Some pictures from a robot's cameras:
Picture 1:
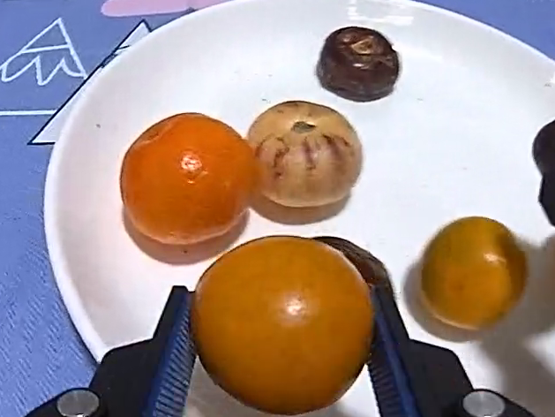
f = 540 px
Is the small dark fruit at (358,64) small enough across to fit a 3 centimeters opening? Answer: No
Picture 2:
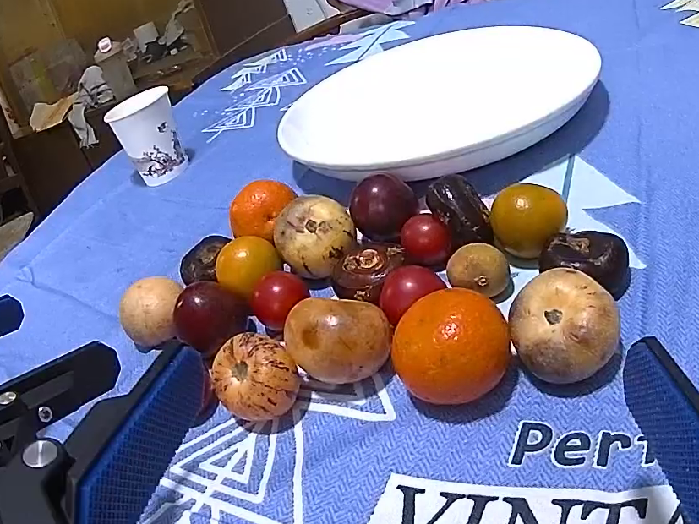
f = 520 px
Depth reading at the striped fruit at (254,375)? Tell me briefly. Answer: Approximately 19.5 centimeters.
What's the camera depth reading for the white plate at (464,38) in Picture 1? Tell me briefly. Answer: Roughly 27.8 centimeters.
